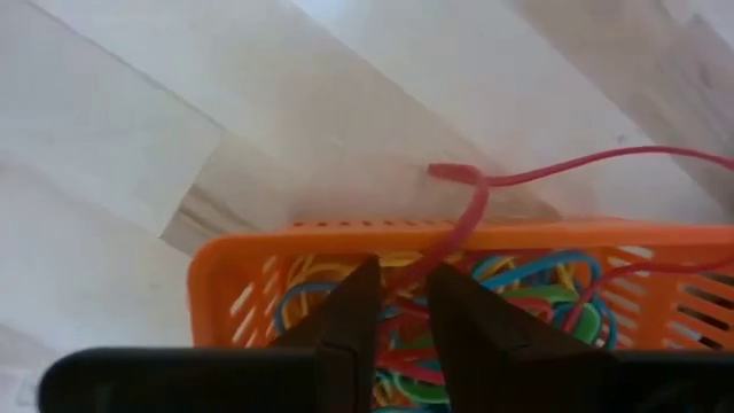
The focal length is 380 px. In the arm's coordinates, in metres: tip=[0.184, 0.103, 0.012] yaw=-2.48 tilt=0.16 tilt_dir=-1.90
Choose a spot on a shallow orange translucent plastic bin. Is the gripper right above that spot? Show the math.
Shallow orange translucent plastic bin: pixel (671, 308)
Spot straight below the gripper: (386, 238)
Error right in the picture ~ 0.093 m
Error up in the picture ~ -0.018 m
Picture right, in the arm's axes = (cos(yaw), sin(yaw)) = (cos(-2.48), sin(-2.48)) = (-0.789, -0.614)
Picture up, in the arm's axes = (-sin(yaw), cos(yaw)) = (0.614, -0.789)
Move = error right * picture right + error up * picture up = 0.093 * (-0.789, -0.614) + (-0.018) * (0.614, -0.789) = (-0.084, -0.043) m
Goal = tip + move = (0.184, 0.103) + (-0.084, -0.043) = (0.100, 0.060) m
Length of the move = sqrt((-0.084)**2 + (-0.043)**2) = 0.094 m
Lined up (within 0.02 m)? 0.094 >= 0.02, so no
